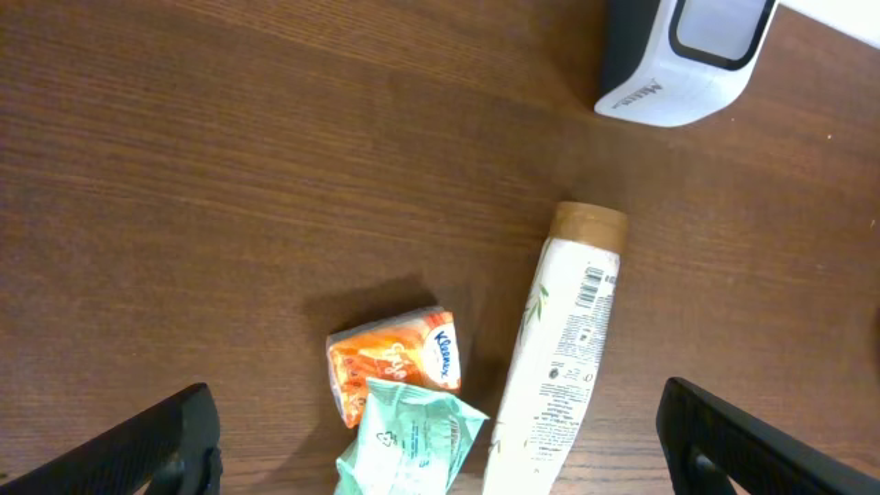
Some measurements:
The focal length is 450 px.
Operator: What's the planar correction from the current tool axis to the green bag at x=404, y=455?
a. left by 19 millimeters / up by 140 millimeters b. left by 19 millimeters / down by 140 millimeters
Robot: b.
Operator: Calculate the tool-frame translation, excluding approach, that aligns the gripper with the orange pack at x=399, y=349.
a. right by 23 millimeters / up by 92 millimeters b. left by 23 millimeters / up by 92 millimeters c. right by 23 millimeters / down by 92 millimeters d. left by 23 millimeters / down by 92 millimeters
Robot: d.
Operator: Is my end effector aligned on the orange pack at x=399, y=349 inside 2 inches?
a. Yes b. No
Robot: b.
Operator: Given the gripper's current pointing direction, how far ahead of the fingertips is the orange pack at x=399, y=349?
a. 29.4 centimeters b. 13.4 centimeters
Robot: b.
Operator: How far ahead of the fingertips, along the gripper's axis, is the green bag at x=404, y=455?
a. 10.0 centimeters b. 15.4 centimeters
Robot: a.
